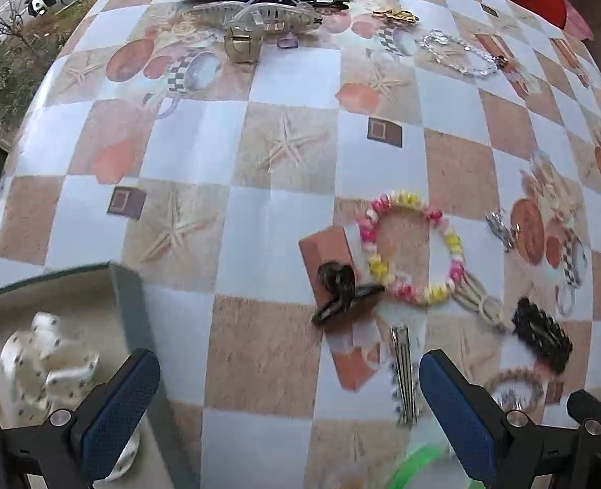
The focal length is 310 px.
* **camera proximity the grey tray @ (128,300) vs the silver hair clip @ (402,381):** The grey tray
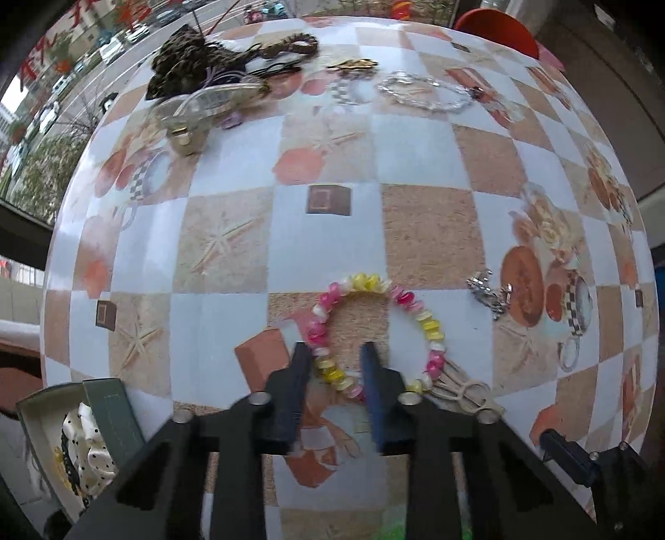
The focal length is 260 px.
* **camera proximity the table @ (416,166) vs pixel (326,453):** Pixel (326,453)
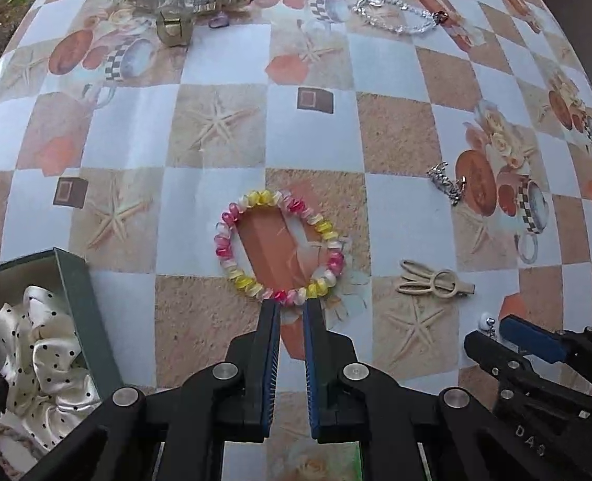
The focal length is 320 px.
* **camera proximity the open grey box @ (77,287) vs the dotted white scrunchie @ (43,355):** The dotted white scrunchie
